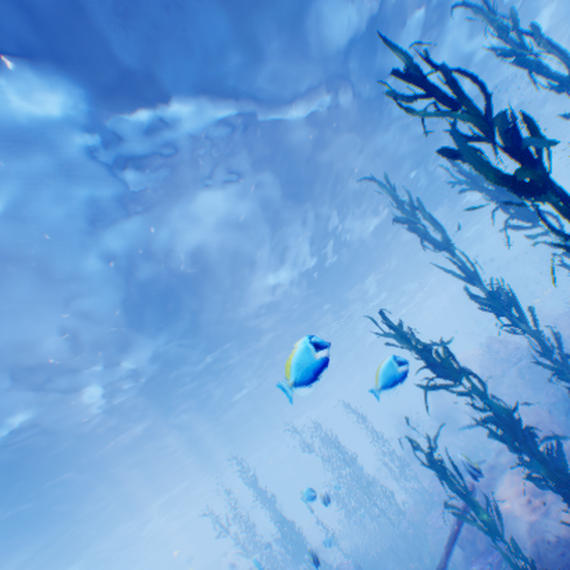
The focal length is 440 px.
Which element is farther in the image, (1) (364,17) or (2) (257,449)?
(2) (257,449)

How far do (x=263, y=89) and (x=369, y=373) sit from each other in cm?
6014

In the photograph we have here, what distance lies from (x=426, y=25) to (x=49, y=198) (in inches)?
459

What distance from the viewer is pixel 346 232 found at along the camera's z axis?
70.9ft

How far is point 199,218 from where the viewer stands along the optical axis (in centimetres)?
1390

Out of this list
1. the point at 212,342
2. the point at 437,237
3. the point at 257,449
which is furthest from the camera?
the point at 257,449

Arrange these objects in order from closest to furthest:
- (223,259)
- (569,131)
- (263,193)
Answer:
1. (263,193)
2. (223,259)
3. (569,131)

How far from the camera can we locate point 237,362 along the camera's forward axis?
82.4ft

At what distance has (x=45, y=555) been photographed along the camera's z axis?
28.6 metres

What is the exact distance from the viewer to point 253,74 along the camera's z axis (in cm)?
1118

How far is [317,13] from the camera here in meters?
11.0

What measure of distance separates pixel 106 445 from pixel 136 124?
669 inches

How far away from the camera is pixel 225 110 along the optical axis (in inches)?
452

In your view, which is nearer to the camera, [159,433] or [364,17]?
[364,17]

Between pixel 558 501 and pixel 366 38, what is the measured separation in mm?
12526

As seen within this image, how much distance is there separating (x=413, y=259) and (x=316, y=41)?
951 inches

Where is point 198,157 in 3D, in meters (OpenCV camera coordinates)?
(-2.11, -3.20, 12.07)

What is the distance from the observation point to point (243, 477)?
81.4ft

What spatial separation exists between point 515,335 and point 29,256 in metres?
29.1

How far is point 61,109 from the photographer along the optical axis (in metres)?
9.11

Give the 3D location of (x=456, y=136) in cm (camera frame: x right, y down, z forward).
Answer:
(152, -129, 381)

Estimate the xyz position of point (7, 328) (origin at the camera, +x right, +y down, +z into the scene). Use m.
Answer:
(-6.93, 1.18, 12.39)

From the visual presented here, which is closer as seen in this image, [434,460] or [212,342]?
[434,460]
